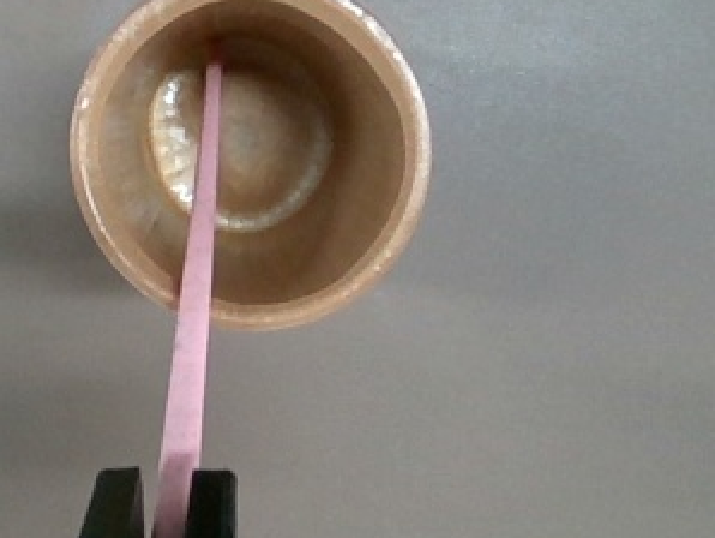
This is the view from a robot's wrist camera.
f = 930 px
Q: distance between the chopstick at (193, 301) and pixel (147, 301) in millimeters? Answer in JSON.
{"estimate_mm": 139}
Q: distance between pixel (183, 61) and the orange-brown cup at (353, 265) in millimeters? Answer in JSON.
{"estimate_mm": 114}
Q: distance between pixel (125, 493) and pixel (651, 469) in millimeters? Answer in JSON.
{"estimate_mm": 262}
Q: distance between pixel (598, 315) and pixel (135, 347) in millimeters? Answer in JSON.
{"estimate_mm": 168}
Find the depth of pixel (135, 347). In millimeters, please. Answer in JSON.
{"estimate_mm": 333}
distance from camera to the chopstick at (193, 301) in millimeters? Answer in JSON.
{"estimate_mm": 198}
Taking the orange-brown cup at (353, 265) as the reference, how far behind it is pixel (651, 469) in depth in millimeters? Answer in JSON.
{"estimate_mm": 151}
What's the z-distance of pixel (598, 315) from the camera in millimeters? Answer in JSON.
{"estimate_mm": 353}
